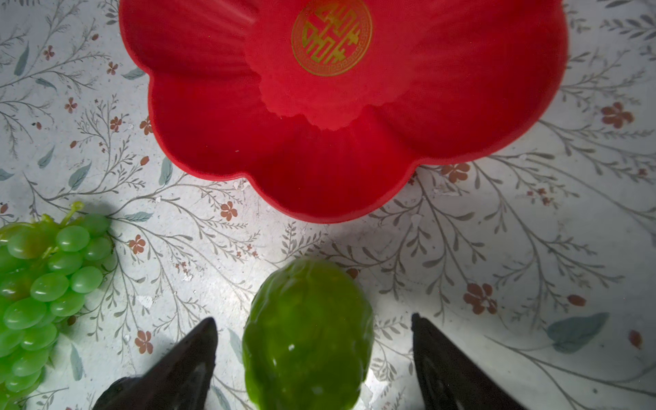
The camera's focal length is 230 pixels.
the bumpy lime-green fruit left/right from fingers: left by 0.3 cm
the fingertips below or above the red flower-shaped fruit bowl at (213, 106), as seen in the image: below
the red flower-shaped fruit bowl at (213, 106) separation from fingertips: 14.2 cm
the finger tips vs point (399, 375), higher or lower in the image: higher
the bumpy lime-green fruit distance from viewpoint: 9.6 cm
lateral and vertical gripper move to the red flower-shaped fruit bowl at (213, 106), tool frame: left by 6.7 cm and up by 7.1 cm
